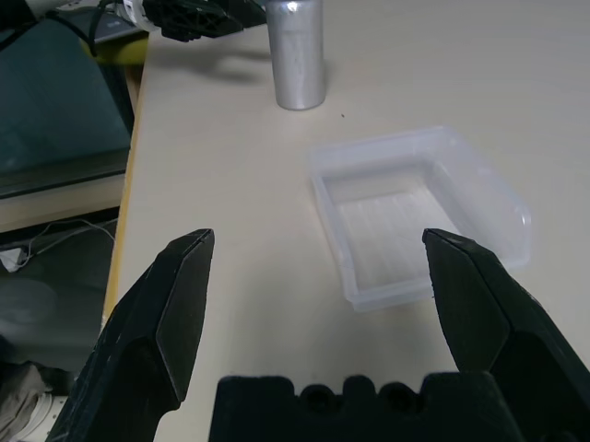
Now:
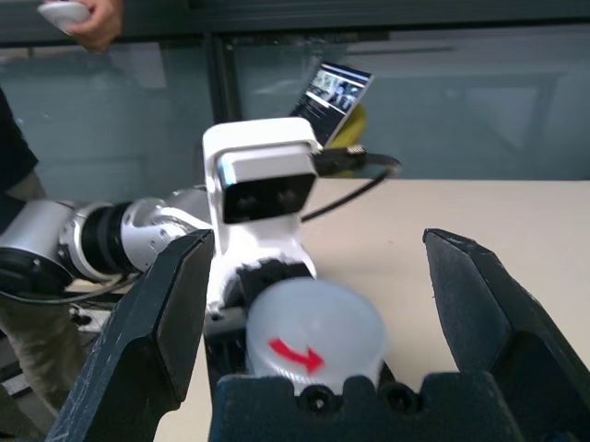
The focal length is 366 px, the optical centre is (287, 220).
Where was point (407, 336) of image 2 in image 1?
[350, 87]
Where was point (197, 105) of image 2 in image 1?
out of view
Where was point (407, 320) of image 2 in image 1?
[346, 80]
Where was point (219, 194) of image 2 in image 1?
out of view
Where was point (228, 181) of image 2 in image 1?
out of view
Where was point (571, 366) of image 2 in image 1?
on the gripper
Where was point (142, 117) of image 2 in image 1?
out of view
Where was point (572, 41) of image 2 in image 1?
out of view
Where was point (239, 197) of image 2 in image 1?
out of view
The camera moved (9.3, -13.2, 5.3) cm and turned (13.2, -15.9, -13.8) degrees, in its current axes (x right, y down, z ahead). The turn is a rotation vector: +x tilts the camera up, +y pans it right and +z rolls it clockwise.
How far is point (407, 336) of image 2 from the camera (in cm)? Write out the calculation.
Same point in image 1: (350, 87)
Lens distortion: small
Without the rotation = (350, 87) rotated by (-13.2, 15.9, 13.8) degrees = (478, 200)
Parallax in y = 200 - 336 = -136 px
Pixels from centre = 200 - 220 = -20 px
Depth = (focal length * move down - pixels from centre * move ahead) / parallax = (366 * (-13.2) - (-20) * 5.3) / (-136) = (-4831.2 - (-106)) / (-136) = -4725.2 / (-136) = 34.7 cm
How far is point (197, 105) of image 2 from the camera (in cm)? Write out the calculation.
Same point in image 1: out of view, so can't triangulate
Depth: about 130.3 cm
